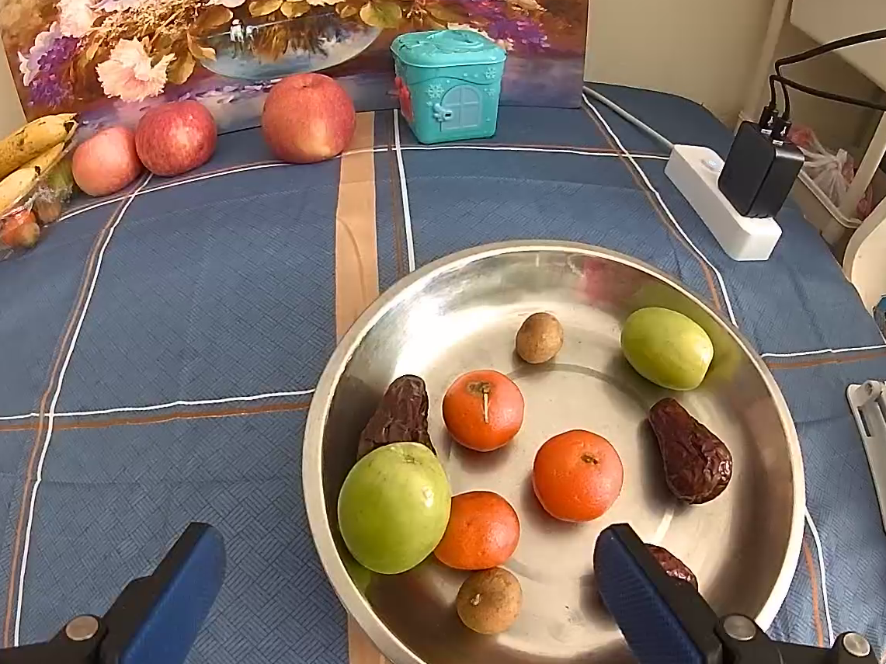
Loading items starting from the right side of the image, is the white power strip loaded before or after the big green fruit @ (397, 495)? -> before
Is the white power strip most distant from the left or right edge of the photo? -> left
Making a collage where they overlap and the real depth order is kept, which of the big green fruit @ (397, 495) or the white power strip goes in front? -> the big green fruit
Would the white power strip need a longer hook than the big green fruit @ (397, 495) to pull it in to the camera? -> yes
